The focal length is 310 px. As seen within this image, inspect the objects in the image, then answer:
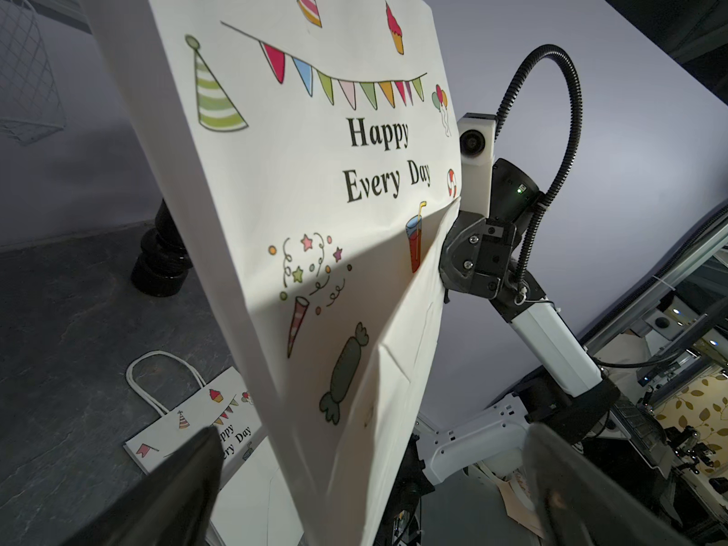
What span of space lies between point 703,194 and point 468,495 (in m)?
0.81

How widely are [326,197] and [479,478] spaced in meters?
0.95

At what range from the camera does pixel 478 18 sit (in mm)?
605

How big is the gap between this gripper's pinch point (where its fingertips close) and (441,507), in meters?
0.74

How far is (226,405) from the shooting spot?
0.54 meters

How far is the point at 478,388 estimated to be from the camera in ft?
2.68

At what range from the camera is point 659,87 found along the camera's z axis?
1.918ft

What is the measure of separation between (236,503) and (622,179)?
88.8 centimetres

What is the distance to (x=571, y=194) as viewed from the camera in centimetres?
65.8

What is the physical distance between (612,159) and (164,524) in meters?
0.84

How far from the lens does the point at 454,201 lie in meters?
0.23

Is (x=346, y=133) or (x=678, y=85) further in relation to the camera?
(x=678, y=85)

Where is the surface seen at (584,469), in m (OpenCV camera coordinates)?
(0.054, 0.045, 0.074)

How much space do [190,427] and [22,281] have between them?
1.117ft

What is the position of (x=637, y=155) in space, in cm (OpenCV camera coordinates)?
(56.2, -22.6, 62.0)

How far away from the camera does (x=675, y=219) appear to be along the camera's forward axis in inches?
25.08

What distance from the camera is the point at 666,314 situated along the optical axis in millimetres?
652

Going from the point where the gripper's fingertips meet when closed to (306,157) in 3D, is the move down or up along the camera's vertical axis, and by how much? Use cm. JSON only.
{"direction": "up", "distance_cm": 9.4}

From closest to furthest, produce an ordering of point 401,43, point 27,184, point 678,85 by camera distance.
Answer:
point 401,43 → point 27,184 → point 678,85

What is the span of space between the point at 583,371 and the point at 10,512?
0.68 m

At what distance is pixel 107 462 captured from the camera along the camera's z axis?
39.2cm

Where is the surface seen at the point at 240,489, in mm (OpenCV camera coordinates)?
(-175, 287, 439)

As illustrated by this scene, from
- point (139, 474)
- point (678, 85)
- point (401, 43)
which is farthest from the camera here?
point (678, 85)

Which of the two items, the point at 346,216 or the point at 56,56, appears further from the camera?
the point at 56,56

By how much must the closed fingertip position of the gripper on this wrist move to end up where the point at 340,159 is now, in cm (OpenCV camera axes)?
(-1.2, -10.0, 4.9)

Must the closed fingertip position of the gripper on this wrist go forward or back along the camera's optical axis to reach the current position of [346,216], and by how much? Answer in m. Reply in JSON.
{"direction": "forward", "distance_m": 0.050}

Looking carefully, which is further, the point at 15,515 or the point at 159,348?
the point at 159,348
